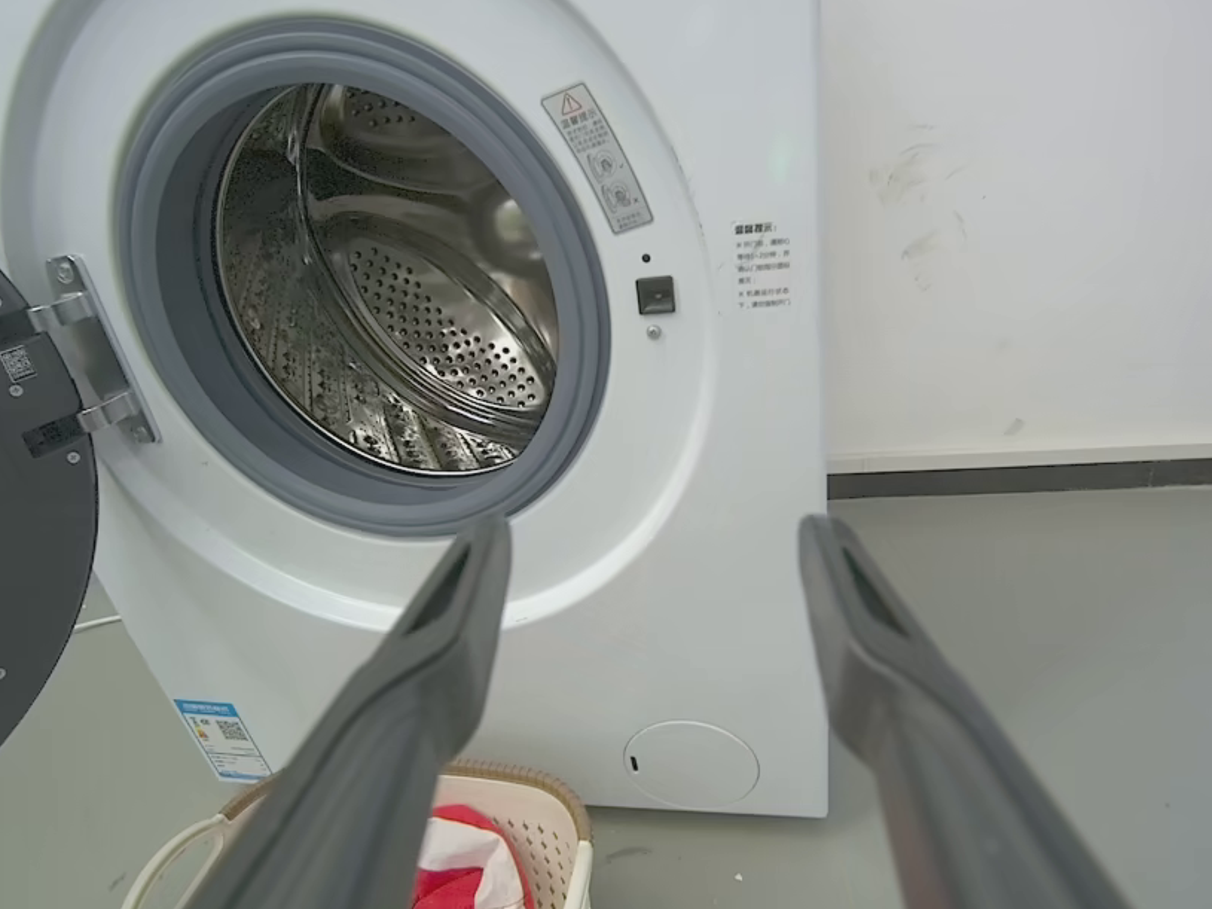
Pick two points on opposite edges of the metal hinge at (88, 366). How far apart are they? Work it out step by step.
Physical size: about 11.5 cm
Edge pixels: (46, 271), (115, 426)
Size in pixels = sqrt((115 - 46)^2 + (426 - 271)^2) = 170 px
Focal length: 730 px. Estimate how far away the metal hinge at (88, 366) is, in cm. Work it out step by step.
Distance from the camera = focal length * physical size / size in pixels = 730 * 11.5 / 170 = 49.4 cm
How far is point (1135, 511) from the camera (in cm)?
103.1
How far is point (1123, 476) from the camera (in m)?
1.063
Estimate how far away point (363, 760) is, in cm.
7.1
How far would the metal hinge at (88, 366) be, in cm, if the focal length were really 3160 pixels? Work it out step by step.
Distance from the camera = focal length * physical size / size in pixels = 3160 * 11.5 / 170 = 213.8 cm
